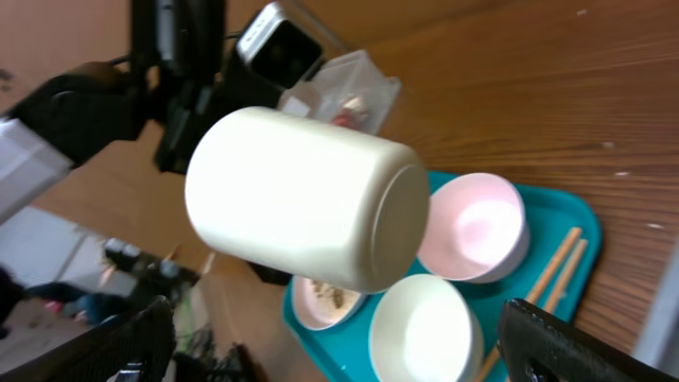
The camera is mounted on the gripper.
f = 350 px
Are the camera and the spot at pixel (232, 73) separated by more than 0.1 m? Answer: yep
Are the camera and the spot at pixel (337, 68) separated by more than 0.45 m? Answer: yep
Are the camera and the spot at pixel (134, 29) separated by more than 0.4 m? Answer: nope
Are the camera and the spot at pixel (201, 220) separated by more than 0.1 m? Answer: yep
